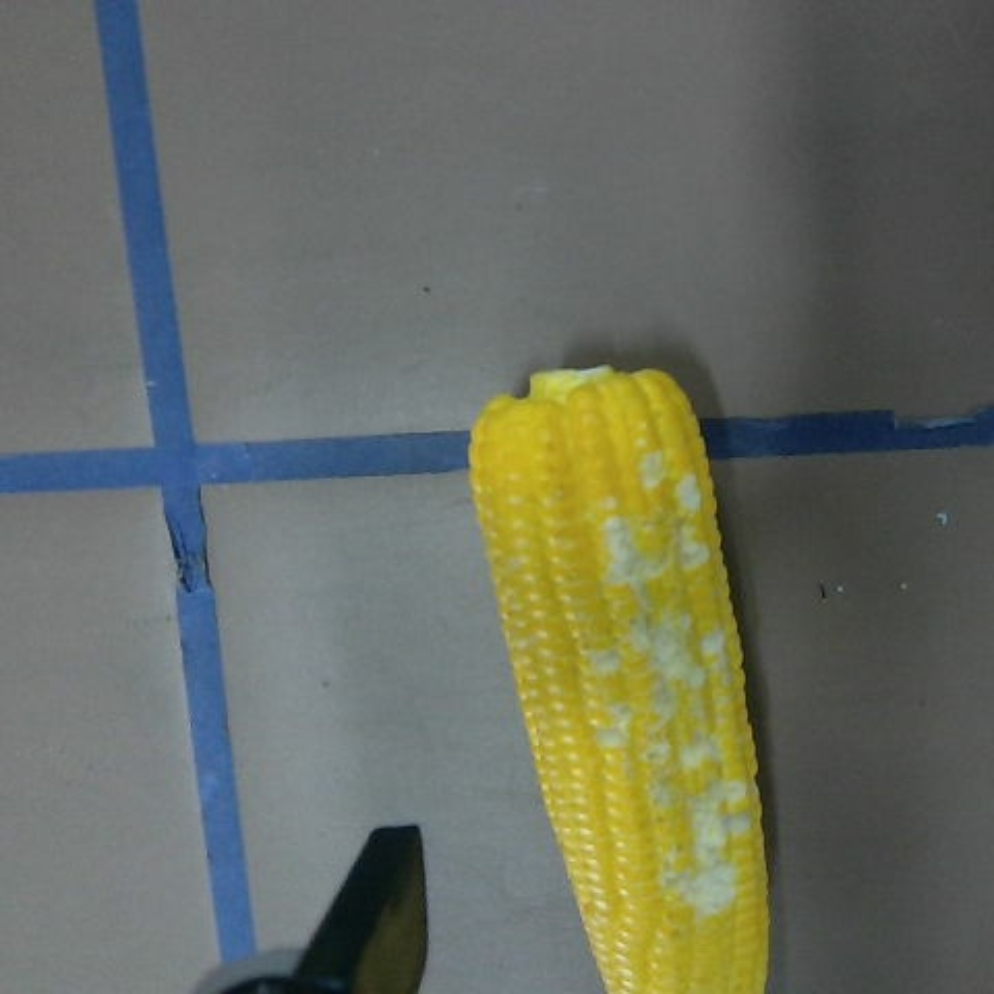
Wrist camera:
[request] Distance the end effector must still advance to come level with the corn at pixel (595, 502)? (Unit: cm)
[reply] 3.6 cm more.
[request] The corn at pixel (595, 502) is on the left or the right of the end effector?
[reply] Left, that's it.
